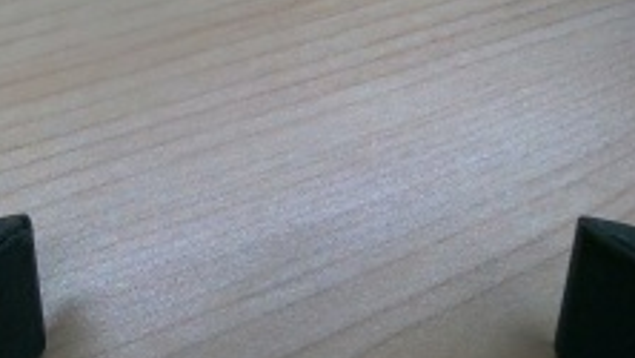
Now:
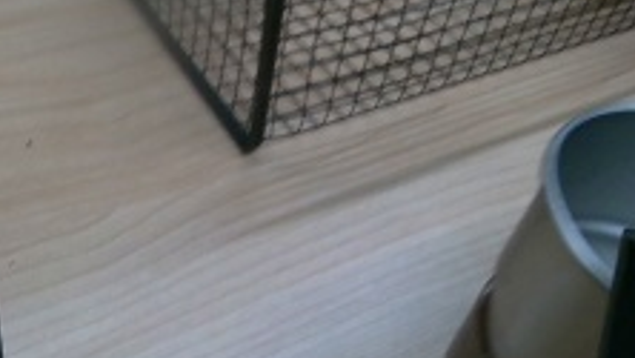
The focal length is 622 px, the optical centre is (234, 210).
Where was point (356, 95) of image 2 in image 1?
out of view
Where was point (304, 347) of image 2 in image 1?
[589, 23]
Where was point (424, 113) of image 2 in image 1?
out of view
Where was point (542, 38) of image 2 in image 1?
out of view
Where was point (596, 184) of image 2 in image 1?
out of view
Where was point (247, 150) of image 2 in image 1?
out of view
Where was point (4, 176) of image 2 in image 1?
out of view
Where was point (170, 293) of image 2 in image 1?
out of view
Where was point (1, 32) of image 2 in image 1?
out of view
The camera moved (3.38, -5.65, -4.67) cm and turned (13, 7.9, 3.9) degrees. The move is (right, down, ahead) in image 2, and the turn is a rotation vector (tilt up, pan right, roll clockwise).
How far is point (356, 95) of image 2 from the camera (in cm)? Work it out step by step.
In image 1: out of view, so can't triangulate
Depth by eye ~ 28.0 cm
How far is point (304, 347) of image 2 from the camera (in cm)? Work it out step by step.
In image 1: (589, 23)
Lens distortion: small
Without the rotation = (589, 23) rotated by (-13, -7.9, -3.9) degrees = (463, 158)
Shift in y = 158 - 347 = -189 px
Pixels from centre = 158 - 210 = -52 px
Depth = (focal length * move down - pixels from centre * move ahead) / shift = (622 * (-5.65) - (-52) * (-4.67)) / (-189) = (-3514.3 - 242.84) / (-189) = -3757.14 / (-189) = 19.9 cm
